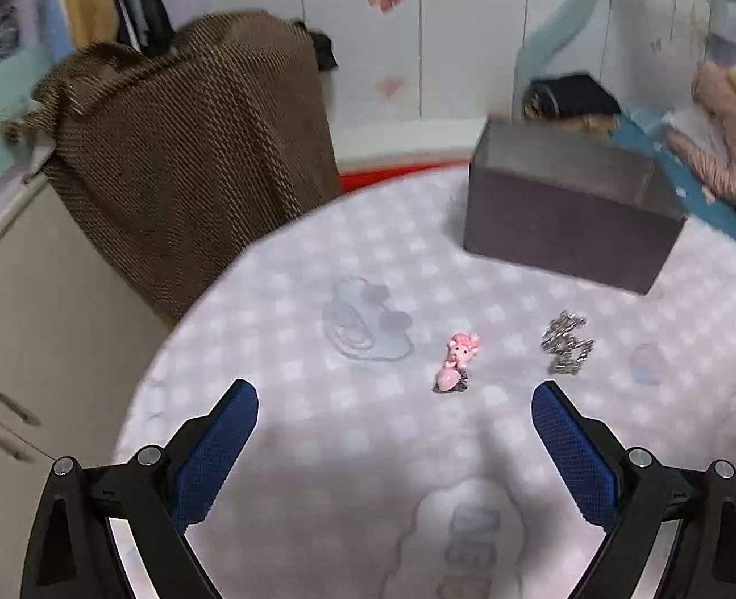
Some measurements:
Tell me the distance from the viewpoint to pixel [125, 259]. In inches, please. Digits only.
25.7
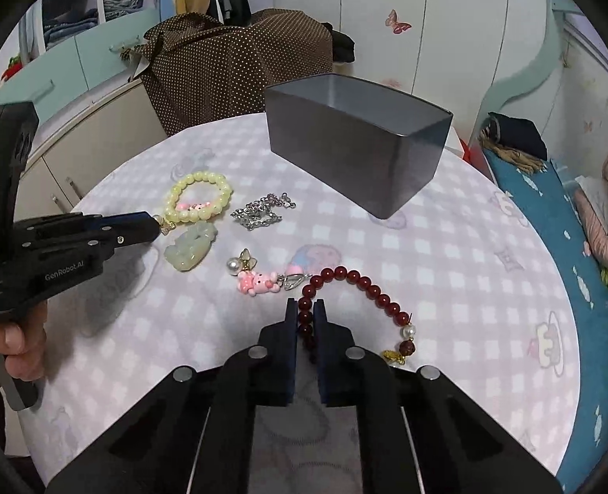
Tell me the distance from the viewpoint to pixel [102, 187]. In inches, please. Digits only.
8.9
